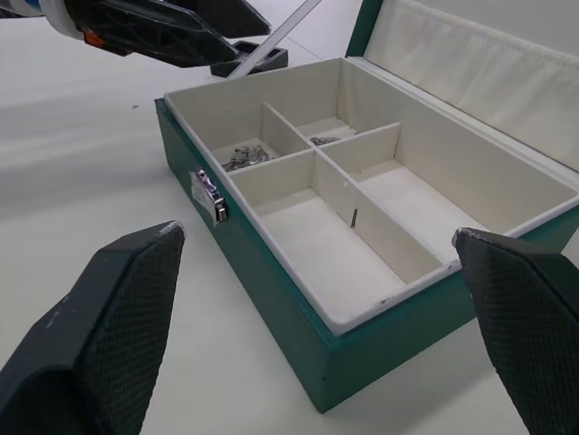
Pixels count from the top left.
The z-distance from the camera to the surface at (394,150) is 31.9 centimetres.
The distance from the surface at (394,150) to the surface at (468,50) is 8.9 centimetres.
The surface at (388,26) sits 32.8 centimetres from the camera.
